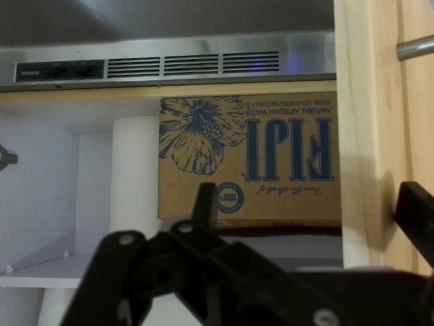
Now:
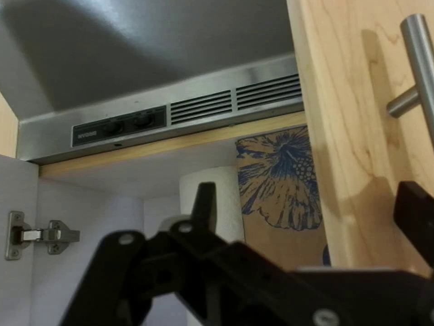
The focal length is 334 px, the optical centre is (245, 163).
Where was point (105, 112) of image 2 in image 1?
[48, 55]
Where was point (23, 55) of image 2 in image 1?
out of view
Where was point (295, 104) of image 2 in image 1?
[210, 78]
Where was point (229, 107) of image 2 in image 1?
[157, 71]
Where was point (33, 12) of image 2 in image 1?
out of view
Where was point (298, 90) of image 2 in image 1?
[215, 68]
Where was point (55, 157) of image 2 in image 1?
out of view
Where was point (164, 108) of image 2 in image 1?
[102, 62]
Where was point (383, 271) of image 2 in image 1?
on the gripper
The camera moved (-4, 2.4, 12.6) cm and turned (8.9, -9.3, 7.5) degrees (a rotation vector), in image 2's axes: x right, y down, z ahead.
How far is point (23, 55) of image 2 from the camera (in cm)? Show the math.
Match in image 1: out of view, so can't triangulate
Estimated depth: about 40.6 cm
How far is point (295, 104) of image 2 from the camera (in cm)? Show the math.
Match in image 1: (210, 78)
Lens distortion: small
With the camera's turn undone = (210, 78) rotated by (-8.9, 9.3, -7.5) degrees = (257, 133)
Parallax in x = 257 - 295 = -38 px
Pixels from centre = 257 - 245 = 12 px
Depth = (focal length * move right - pixels from centre * move ahead) / parallax = (334 * (-4) - 12 * 12.6) / (-38) = (-1336 - 151.2) / (-38) = -1487.2 / (-38) = 39.1 cm
